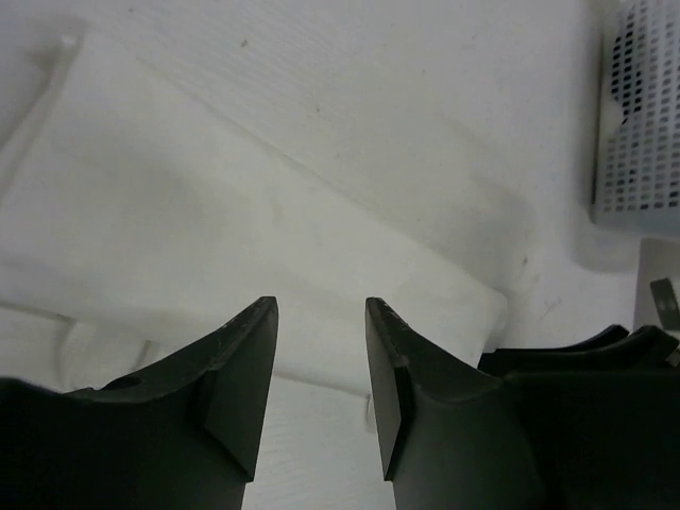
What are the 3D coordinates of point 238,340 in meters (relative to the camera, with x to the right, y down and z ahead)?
(-0.023, 0.019, 0.100)

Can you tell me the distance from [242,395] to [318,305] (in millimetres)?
160

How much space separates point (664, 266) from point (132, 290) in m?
0.79

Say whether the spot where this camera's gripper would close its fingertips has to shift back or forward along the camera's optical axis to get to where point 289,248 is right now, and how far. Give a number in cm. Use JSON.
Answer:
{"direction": "forward", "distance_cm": 9.1}

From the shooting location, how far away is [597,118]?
52.2cm

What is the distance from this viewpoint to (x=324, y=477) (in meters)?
0.26

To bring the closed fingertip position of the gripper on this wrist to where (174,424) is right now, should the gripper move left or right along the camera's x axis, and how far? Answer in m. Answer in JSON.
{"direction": "left", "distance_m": 0.017}

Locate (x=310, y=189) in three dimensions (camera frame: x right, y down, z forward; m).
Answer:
(-0.013, -0.043, 0.248)

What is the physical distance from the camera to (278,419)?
24.1cm

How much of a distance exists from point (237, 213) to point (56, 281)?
8.7 cm

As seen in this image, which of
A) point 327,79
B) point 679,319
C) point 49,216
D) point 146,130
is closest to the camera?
point 49,216

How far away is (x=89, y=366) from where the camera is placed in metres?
0.18

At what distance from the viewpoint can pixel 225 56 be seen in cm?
21.1

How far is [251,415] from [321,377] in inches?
6.25

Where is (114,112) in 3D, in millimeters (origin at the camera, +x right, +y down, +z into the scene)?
(-96, -65, 180)

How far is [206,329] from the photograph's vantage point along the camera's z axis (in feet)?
0.69

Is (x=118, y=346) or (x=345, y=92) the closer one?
(x=118, y=346)

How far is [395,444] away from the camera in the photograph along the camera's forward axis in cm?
7.8

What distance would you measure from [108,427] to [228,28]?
0.22m

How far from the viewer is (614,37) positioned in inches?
19.89

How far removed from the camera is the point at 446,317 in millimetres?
339

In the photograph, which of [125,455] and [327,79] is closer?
[125,455]

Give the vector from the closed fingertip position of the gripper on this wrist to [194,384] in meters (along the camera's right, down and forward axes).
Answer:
(-0.019, 0.005, -0.077)

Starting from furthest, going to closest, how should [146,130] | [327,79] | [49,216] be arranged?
1. [327,79]
2. [146,130]
3. [49,216]

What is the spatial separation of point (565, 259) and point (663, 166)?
0.14 m

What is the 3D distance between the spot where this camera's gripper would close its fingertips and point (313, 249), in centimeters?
10.5
